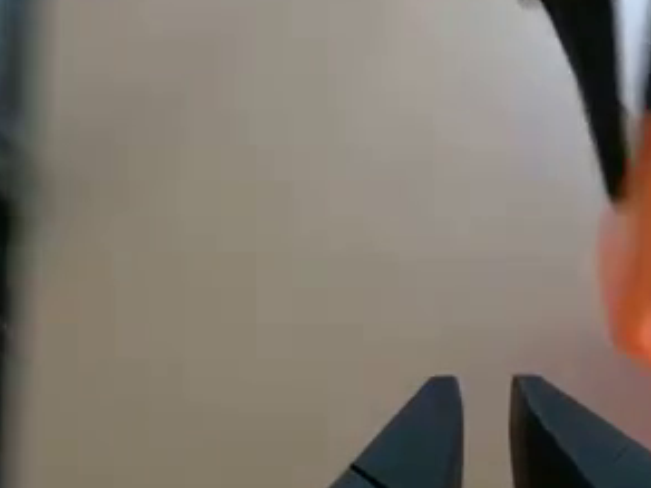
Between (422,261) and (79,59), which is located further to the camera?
(79,59)

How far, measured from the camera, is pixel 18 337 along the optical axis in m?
0.28

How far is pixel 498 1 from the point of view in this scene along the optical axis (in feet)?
1.28

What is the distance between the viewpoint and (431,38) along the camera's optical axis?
376mm

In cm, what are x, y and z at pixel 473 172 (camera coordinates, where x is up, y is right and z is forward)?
(3.1, 6.5, 31.4)

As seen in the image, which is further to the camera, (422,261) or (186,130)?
(186,130)

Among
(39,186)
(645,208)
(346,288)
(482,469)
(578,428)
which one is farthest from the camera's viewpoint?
(39,186)

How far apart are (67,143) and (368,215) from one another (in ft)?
0.47

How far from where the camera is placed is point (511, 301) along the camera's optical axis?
0.27 metres

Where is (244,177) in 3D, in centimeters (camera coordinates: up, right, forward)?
(2.8, -3.4, 32.5)

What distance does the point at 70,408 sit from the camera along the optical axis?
0.865ft

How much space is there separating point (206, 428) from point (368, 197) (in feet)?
0.39

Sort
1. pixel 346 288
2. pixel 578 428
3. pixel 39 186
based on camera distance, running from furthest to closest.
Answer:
pixel 39 186 → pixel 346 288 → pixel 578 428

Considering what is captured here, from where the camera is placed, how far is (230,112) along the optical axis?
352 mm

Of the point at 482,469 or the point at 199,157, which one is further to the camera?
the point at 199,157

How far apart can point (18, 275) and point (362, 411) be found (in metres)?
0.15

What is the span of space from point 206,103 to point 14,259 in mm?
111

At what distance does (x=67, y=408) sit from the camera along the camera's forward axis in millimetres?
264

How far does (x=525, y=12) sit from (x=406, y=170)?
13.2cm

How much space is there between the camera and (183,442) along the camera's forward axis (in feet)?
0.82

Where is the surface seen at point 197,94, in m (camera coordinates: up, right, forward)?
(0.070, -0.059, 0.362)

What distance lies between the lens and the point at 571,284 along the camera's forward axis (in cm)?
27.3

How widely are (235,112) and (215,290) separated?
10.1 cm
